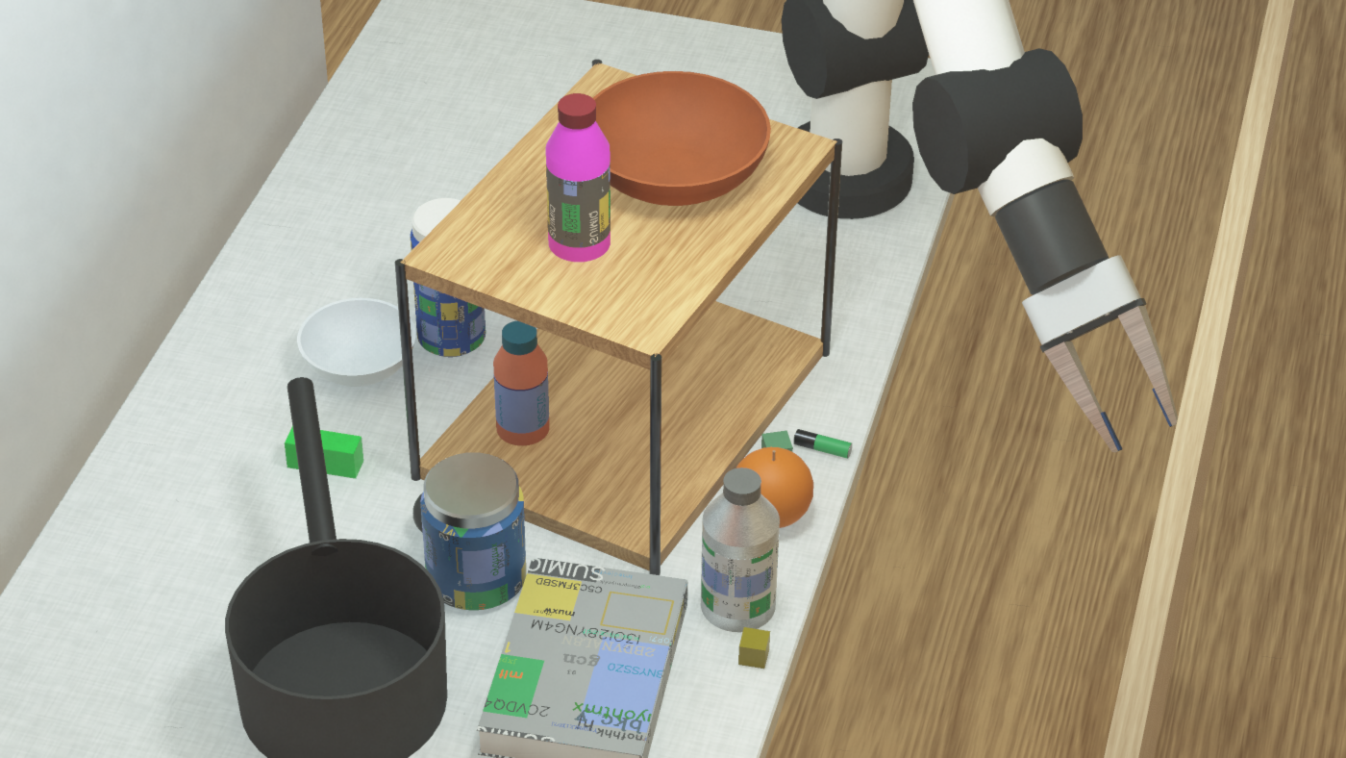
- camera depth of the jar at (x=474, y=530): 222 cm
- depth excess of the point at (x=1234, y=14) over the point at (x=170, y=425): 198 cm
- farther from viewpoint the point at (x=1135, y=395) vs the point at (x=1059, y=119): the point at (x=1135, y=395)
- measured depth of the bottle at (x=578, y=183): 219 cm
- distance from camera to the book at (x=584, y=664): 221 cm
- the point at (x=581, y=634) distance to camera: 223 cm
